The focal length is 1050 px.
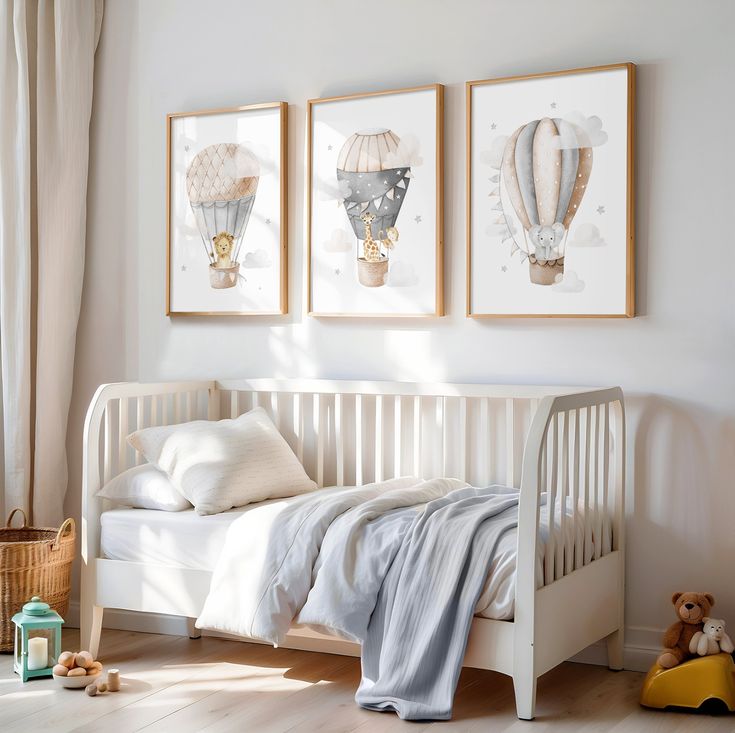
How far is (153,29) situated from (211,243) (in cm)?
77

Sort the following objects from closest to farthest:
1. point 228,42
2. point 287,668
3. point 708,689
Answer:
point 708,689
point 287,668
point 228,42

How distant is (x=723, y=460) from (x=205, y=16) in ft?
7.09

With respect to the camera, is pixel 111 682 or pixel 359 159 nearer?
pixel 111 682

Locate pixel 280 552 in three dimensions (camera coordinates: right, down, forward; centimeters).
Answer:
(-22, 46, 262)

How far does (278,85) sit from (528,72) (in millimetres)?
829

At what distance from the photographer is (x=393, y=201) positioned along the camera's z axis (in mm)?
3191

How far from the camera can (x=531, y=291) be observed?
3.02 metres

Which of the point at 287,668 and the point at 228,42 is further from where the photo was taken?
the point at 228,42

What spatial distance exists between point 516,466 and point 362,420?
0.51 meters

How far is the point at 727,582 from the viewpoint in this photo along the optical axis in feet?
9.19

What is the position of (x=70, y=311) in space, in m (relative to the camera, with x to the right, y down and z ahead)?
(-1.00, -0.18, 3.53)

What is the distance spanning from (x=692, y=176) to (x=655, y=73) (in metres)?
0.30

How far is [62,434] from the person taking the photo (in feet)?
11.5

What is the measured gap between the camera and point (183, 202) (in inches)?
138

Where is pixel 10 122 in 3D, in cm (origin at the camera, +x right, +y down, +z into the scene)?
(-116, -79, 341)

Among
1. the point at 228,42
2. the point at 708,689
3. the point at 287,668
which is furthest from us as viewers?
the point at 228,42

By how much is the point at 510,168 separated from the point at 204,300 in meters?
1.11

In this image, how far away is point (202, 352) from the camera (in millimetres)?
3523

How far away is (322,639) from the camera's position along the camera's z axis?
3111 millimetres

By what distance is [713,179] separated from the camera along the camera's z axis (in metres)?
2.81

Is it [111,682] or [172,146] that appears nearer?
[111,682]

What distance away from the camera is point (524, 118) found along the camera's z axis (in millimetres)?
3008
